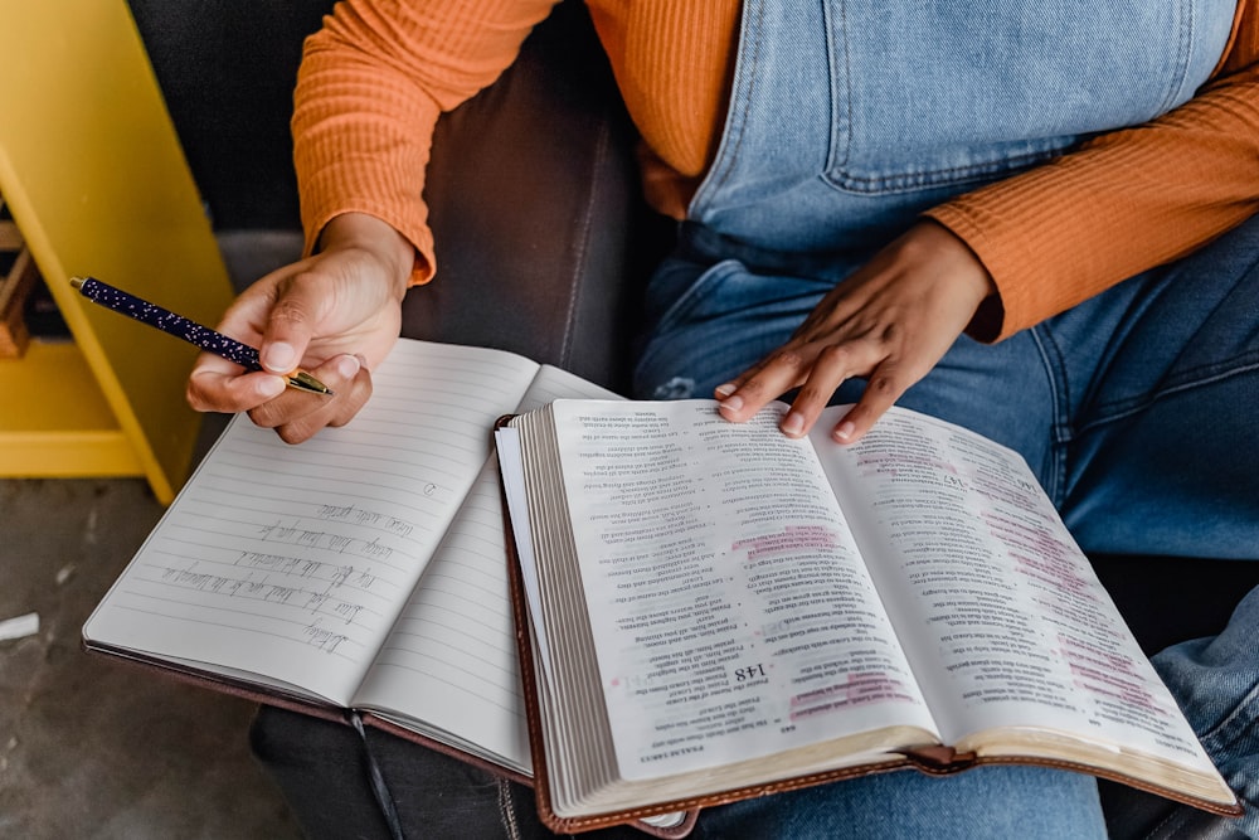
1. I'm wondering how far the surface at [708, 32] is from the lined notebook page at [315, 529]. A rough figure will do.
around 333 mm
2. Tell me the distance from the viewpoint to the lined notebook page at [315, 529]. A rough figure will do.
around 587 mm
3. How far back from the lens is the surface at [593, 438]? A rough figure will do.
around 618 mm
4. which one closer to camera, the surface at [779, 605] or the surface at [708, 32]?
the surface at [779, 605]
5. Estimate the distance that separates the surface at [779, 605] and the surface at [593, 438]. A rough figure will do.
around 130 mm
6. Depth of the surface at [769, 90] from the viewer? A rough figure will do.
around 690 mm
